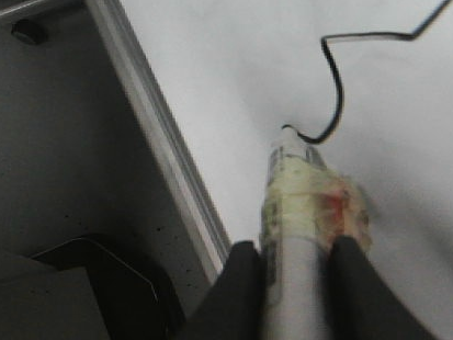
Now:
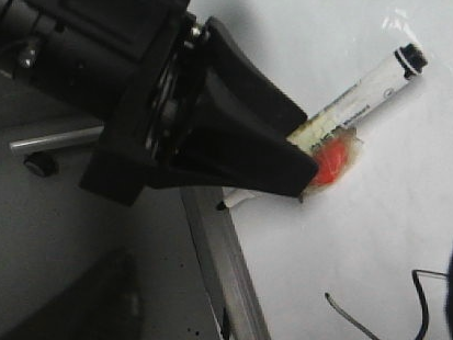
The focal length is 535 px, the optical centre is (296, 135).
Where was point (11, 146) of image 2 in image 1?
out of view
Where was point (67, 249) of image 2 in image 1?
[77, 112]
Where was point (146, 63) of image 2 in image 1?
moved
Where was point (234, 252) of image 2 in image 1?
[139, 61]
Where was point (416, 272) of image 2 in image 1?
[325, 39]
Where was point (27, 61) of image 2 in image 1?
moved
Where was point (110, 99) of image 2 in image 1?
moved
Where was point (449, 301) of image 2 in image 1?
on the gripper
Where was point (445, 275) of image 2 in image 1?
[356, 35]
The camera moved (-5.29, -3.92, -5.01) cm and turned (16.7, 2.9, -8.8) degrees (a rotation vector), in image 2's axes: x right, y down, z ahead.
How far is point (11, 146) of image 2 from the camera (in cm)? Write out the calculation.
Match in image 1: out of view, so can't triangulate
Depth by eye ~ 125.2 cm
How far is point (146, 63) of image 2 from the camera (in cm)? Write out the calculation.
Match in image 1: it moved, so can't triangulate
Depth by eye ~ 19.8 cm
